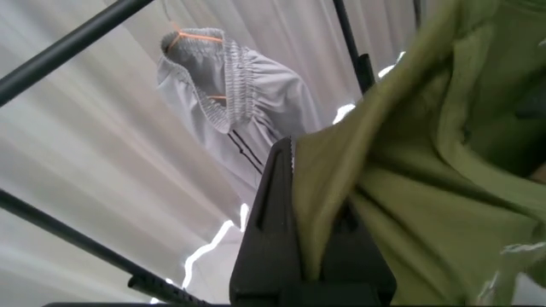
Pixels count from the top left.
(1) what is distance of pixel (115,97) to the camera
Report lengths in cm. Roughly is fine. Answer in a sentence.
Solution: The range from the camera to pixel (115,97) is 102 cm.
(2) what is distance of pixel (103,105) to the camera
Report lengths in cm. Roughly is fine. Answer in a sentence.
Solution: The range from the camera to pixel (103,105) is 101 cm.
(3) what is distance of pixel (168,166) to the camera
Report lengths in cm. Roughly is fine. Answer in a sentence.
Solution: The range from the camera to pixel (168,166) is 124 cm.
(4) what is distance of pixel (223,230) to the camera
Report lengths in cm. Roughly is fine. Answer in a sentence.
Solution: The range from the camera to pixel (223,230) is 155 cm.
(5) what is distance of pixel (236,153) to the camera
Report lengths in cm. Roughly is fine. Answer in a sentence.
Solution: The range from the camera to pixel (236,153) is 63 cm.
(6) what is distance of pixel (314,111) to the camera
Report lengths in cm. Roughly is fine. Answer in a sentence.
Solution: The range from the camera to pixel (314,111) is 45 cm.
